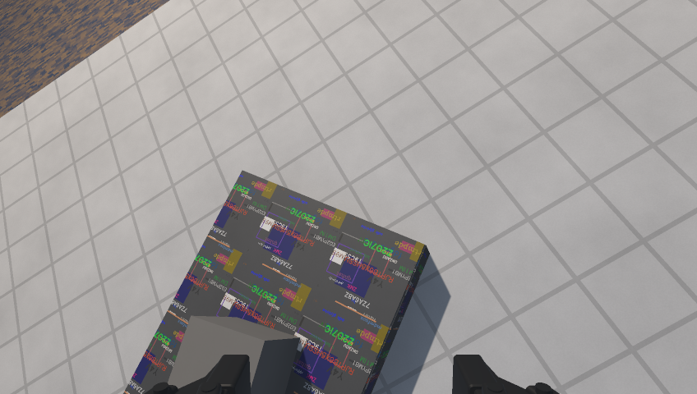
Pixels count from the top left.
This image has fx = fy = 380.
The depth of the block at pixel [235, 339] is 201 millimetres.
The straight-line distance between the block at pixel [235, 339] and the book at pixel [296, 287] is 58 millimetres.
In this photo, of point [52, 52] and the book at pixel [296, 287], the one closer to the camera is the book at pixel [296, 287].
The estimated depth of point [53, 42] from the camera is 1749 millimetres.
Point [3, 84] sits 1753 millimetres from the camera.
